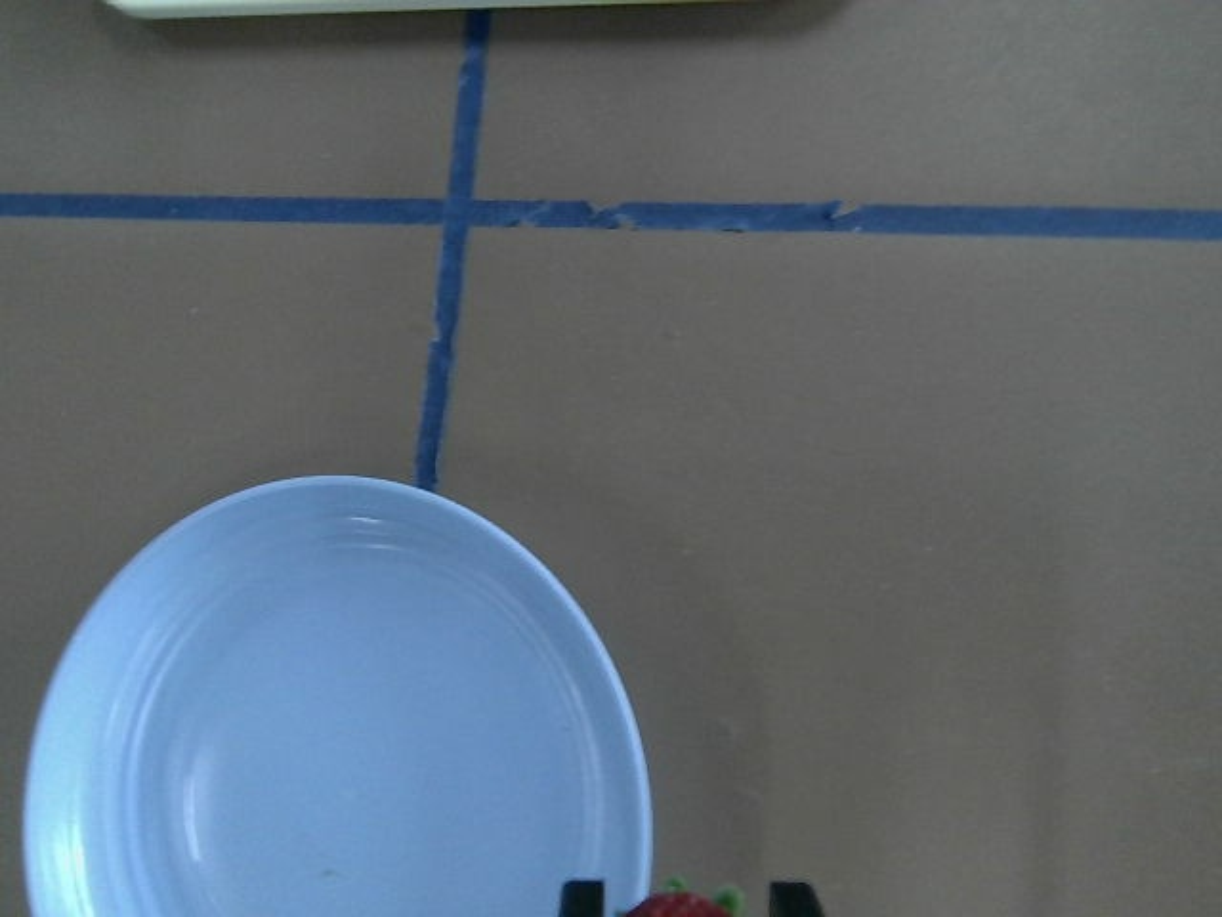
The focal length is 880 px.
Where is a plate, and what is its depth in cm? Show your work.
Pixel: (335, 726)
Edges: (46, 697), (627, 697)
Size in the image = 627 - 46 = 581 px
Real size ≈ 18.8 cm
Distance = focal length × real size / size in the image = 880 × 18.8 / 581 = 28.5 cm
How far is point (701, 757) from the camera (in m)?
0.272
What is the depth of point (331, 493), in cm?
28.1
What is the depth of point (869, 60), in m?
0.295
